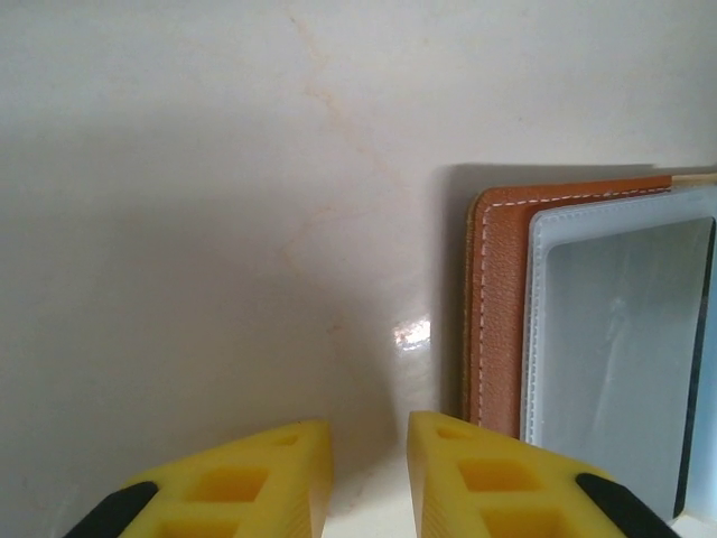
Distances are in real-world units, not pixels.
Between the spot at pixel [524, 203] and the spot at pixel [679, 402], how far is it?
about 2.9 inches
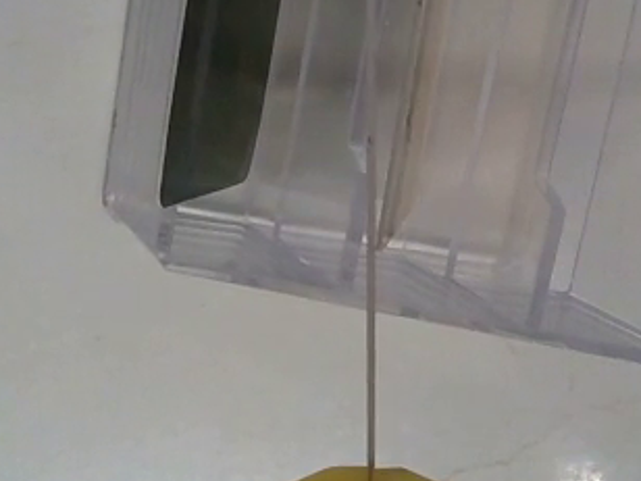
Between the spot at pixel [279, 263] and the spot at pixel [365, 34], how far is it?
about 2.2 inches
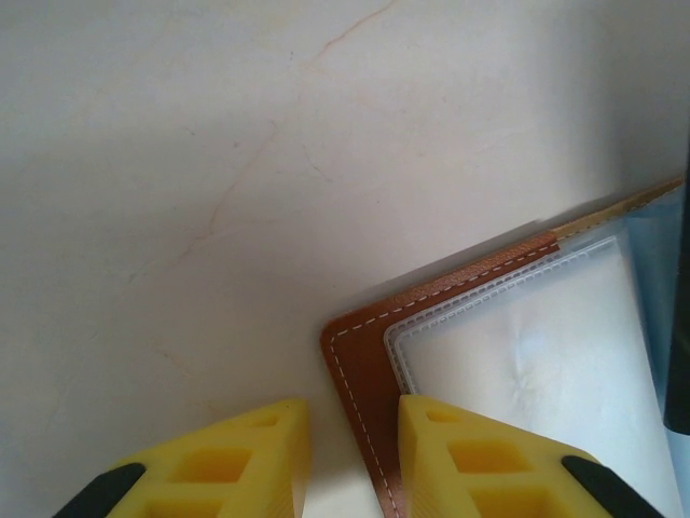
Between the spot at pixel [184, 174] and the spot at pixel [436, 121], how far is it?
about 2.0 inches
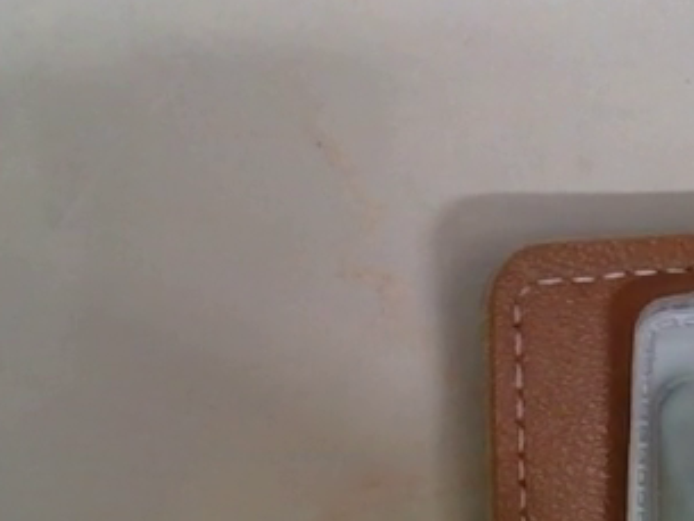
Between the spot at pixel [333, 433] and the spot at pixel [362, 447], how far is it?
about 0.1 inches
